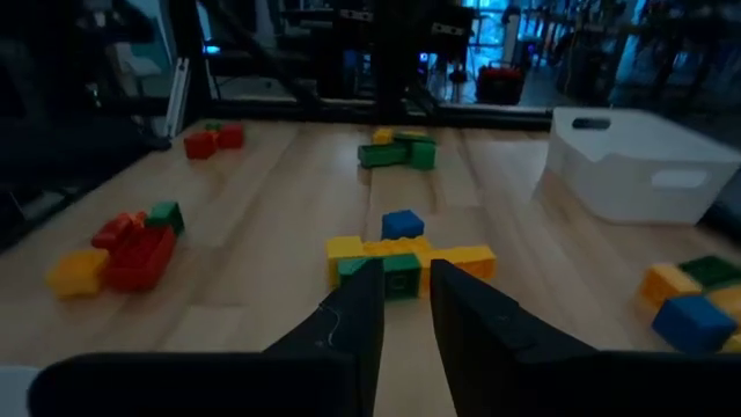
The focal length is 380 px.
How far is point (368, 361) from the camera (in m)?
0.08
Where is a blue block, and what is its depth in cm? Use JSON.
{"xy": [692, 324], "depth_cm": 25.4}
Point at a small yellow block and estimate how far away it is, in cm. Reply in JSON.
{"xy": [73, 278], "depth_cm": 28.4}
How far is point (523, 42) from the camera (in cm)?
321.3
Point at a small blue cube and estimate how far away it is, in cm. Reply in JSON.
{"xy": [402, 225], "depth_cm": 34.9}
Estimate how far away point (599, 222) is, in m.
0.42
